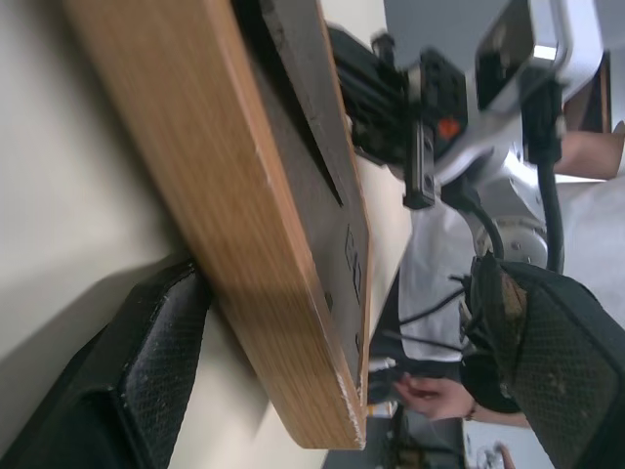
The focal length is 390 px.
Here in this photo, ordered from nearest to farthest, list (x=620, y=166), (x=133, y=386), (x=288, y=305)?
(x=133, y=386) < (x=288, y=305) < (x=620, y=166)

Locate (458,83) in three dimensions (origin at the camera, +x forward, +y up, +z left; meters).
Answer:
(0.189, 0.076, -0.072)

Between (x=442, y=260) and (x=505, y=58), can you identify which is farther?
(x=442, y=260)

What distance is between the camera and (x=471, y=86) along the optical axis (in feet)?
0.619

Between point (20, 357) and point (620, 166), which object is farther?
point (620, 166)

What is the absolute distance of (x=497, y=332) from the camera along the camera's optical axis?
87mm

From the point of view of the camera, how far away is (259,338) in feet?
0.295

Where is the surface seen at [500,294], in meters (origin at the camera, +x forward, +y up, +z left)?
(0.086, -0.013, -0.042)

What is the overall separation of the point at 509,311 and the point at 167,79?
80 mm

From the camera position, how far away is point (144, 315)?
0.216ft

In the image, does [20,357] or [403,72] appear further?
[403,72]

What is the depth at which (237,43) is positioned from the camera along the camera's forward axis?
6.2 cm

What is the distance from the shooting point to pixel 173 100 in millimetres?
63

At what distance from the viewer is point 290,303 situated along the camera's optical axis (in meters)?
0.082

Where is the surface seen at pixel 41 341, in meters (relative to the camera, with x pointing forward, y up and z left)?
(0.066, -0.018, 0.047)

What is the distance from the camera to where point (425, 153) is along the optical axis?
0.578 ft

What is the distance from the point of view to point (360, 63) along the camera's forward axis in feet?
0.577

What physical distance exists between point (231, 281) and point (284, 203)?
2.2 centimetres

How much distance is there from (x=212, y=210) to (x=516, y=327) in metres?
0.067

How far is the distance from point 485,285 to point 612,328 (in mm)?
32

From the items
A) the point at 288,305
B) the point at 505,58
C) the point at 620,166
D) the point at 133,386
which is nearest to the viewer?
the point at 133,386
